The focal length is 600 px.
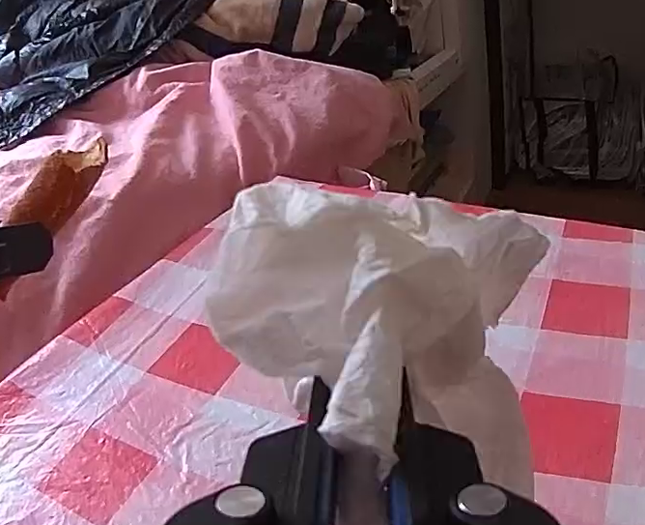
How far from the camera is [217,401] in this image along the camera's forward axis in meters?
0.34

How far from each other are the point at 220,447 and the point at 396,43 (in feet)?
2.77

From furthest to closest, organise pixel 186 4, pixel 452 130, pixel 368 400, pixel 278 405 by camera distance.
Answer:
pixel 452 130 > pixel 186 4 > pixel 278 405 > pixel 368 400

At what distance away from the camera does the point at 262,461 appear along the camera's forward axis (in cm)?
9.1

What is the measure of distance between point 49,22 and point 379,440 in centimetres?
122.5

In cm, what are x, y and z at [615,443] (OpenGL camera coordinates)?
(14.5, -9.2, -26.2)

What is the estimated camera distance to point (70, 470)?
0.30 meters

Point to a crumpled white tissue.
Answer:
(373, 272)

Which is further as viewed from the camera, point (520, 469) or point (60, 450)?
point (60, 450)

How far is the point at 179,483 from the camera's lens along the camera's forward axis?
28.6cm

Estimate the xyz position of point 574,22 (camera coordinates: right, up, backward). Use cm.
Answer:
(68.9, 66.2, -144.5)

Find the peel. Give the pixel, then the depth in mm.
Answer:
(59, 183), 216 mm

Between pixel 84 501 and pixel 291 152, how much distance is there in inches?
16.66

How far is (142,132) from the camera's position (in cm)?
59.9

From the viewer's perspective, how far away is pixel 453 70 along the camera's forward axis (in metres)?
1.07

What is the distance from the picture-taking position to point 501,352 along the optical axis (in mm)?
336

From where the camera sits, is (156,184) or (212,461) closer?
(212,461)

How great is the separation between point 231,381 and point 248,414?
3.2cm

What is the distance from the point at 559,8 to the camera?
1445mm
